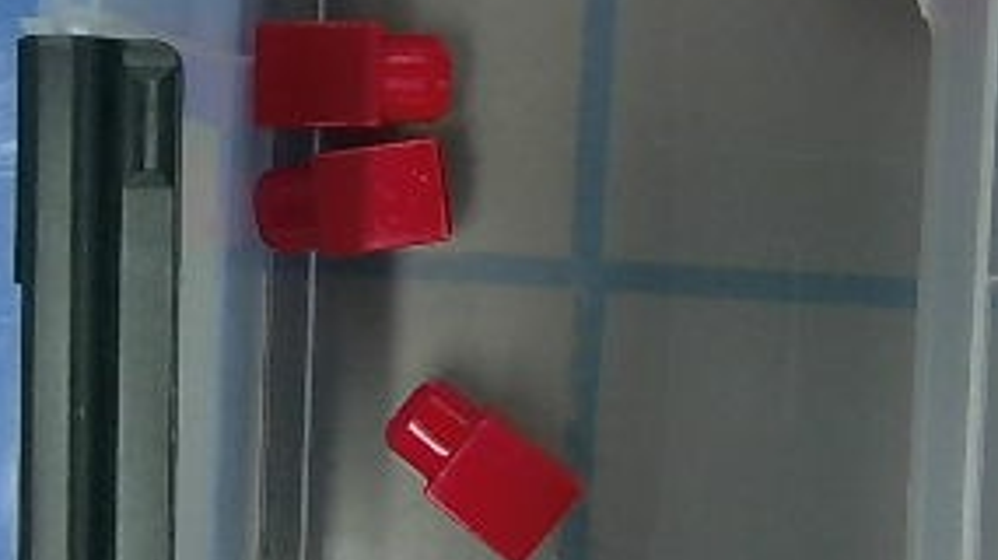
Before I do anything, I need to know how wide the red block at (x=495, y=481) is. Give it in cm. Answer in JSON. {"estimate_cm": 3}
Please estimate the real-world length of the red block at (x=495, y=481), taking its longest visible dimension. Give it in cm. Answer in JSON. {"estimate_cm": 6}
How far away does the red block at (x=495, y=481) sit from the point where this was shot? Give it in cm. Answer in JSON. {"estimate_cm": 48}
